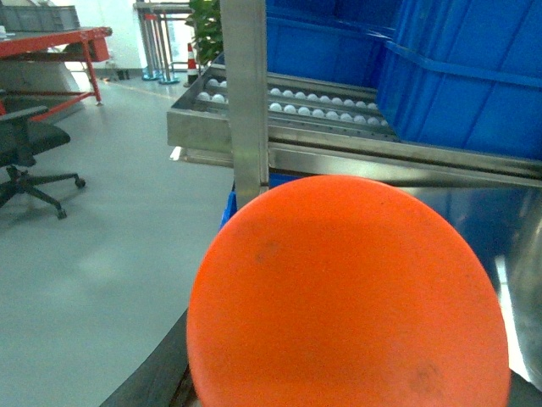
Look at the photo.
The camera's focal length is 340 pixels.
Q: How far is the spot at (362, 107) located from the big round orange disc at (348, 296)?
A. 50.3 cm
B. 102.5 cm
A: B.
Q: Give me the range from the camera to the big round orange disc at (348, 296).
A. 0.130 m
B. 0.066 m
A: B.
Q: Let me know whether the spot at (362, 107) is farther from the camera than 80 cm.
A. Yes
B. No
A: A.
